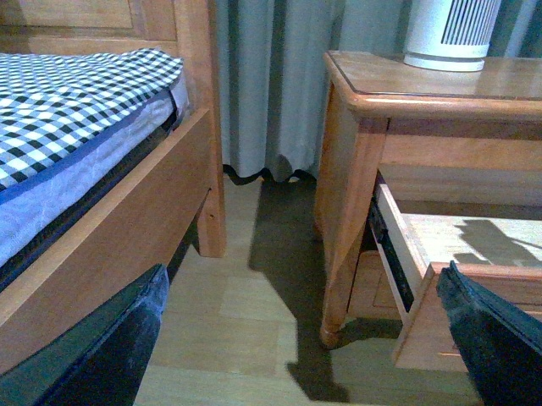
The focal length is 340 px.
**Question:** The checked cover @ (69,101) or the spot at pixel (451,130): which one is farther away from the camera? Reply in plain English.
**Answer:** The spot at pixel (451,130) is deeper.

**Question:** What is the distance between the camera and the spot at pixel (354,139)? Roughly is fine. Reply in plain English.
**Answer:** Close to 42 centimeters.

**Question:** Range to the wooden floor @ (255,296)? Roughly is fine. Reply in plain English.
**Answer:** Looks like 75 centimeters.

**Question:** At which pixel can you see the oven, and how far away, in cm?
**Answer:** I don't see the oven anywhere in the frame.

